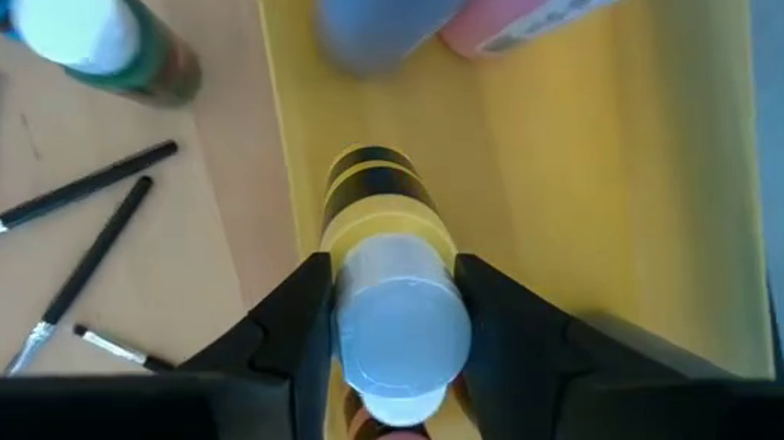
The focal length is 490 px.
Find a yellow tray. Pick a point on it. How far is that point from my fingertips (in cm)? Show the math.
Where the fingertips would meet: pixel (399, 276), depth ≈ 10.9 cm
Yellow tray: pixel (576, 140), depth ≈ 25.3 cm
Forward = object depth - fingertip depth = 25.3 - 10.9 = 14.4 cm
Right of the fingertips ≈ 10.6 cm
Down from the fingertips ≈ -4.5 cm
Distance = sqrt(forward^2 + right^2 + down^2) = sqrt(14.4^2 + 10.6^2 + (-4.5)^2) = 18.4 cm
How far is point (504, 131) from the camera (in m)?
0.25
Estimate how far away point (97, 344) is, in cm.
23.3
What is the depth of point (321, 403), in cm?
8.5
